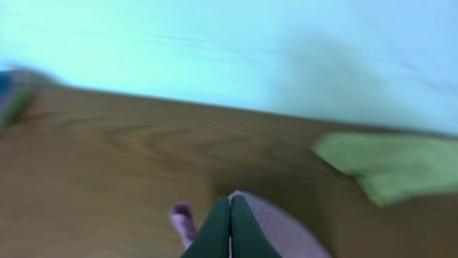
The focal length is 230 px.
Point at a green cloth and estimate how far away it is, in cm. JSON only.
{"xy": [401, 165], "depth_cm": 40.5}
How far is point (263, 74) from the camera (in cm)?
43.5
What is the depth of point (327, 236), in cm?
38.9
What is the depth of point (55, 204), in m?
0.422
